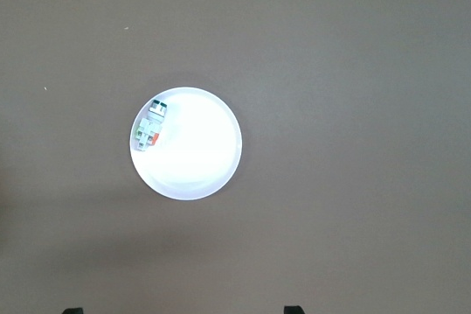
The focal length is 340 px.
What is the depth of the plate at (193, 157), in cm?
56.2
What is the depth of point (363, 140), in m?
0.57
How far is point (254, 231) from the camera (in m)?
0.59
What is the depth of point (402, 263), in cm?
60.2
